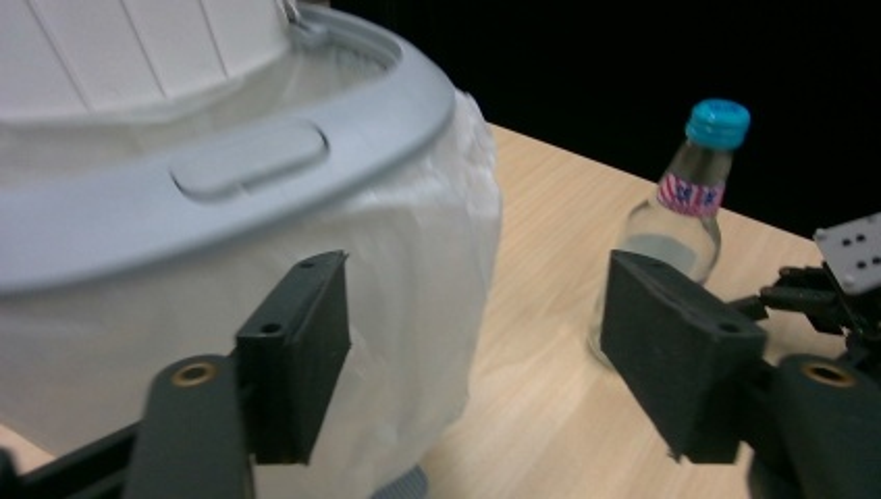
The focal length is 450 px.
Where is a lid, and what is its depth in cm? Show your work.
Pixel: (717, 127)
Endpoints: (692, 115), (745, 132)
Span in pixels = √((745 − 692)² + (132 − 115)²) = 56 px
Physical span ≈ 2.8 cm
Distance = focal length × physical span / span in pixels = 450 × 2.8 / 56 = 22.5 cm
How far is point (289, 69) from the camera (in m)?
0.25
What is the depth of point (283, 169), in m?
0.12
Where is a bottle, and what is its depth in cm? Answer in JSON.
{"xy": [672, 233], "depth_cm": 27.6}
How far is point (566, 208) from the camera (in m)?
0.53
